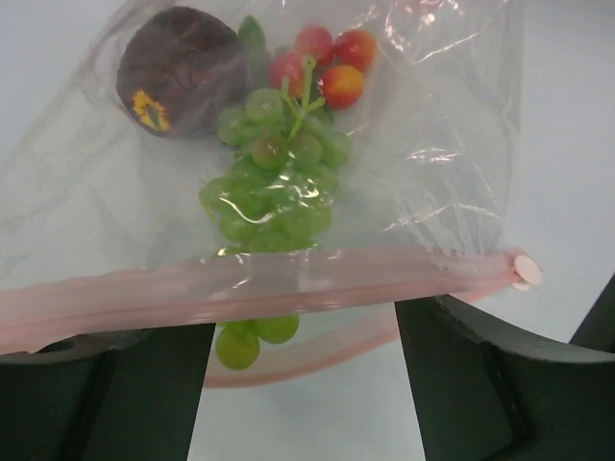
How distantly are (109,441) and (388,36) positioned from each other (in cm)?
23.7

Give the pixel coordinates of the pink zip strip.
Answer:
(289,279)

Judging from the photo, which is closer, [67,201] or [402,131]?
[402,131]

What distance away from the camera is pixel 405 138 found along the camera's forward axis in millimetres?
213

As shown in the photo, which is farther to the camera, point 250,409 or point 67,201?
point 67,201

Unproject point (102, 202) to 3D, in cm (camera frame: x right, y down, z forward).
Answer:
(-13.5, -1.8, 24.0)

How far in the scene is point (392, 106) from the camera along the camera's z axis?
0.216 m

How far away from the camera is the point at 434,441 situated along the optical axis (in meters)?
0.103

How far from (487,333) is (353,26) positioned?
8.27 inches

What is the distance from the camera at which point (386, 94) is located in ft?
0.713

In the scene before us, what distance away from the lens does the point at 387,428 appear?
19.6cm

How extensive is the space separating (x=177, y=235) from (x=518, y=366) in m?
0.202

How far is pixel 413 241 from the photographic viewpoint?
8.01 inches

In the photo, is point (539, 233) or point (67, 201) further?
point (67, 201)

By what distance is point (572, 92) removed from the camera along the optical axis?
0.680 feet

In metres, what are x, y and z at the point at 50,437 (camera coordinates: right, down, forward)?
(-0.040, 0.032, 0.057)

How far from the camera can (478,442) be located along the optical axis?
0.078 meters

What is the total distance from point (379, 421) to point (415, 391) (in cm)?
9.0
